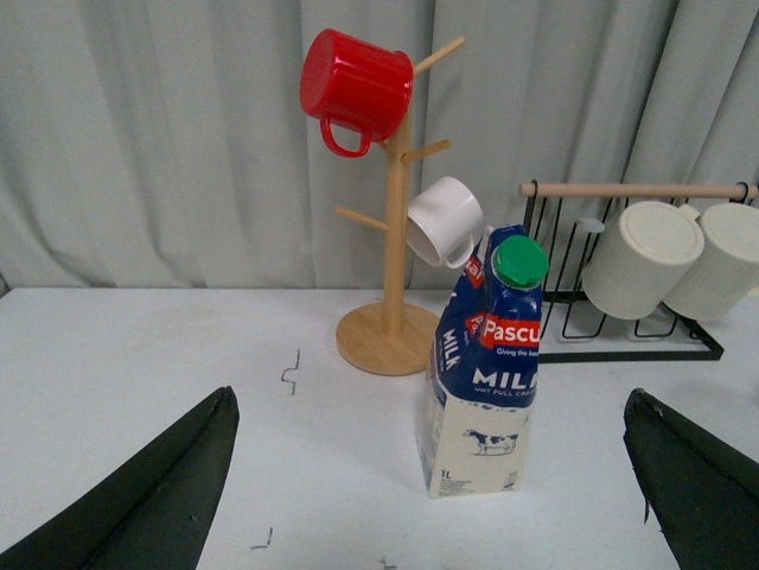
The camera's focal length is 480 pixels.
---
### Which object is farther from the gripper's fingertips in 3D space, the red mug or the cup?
The cup

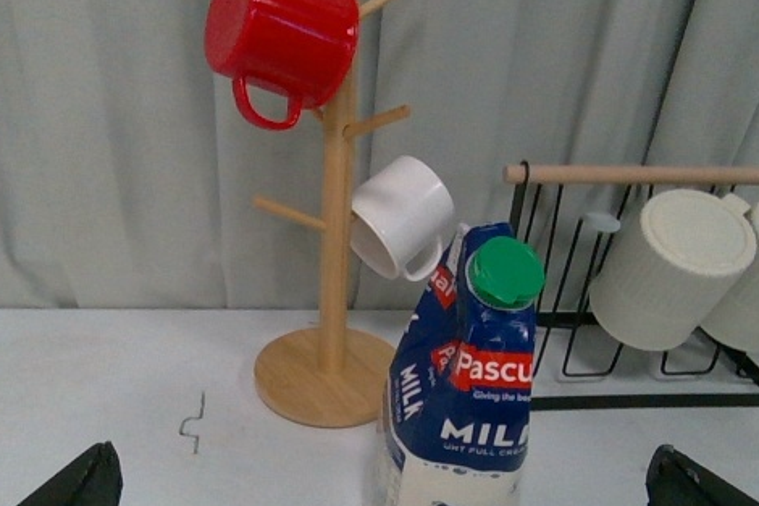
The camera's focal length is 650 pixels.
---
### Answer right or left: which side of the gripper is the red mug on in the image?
Left

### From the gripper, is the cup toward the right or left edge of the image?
Right

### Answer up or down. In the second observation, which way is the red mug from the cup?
Up

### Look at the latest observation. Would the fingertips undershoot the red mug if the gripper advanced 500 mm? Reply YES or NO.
NO

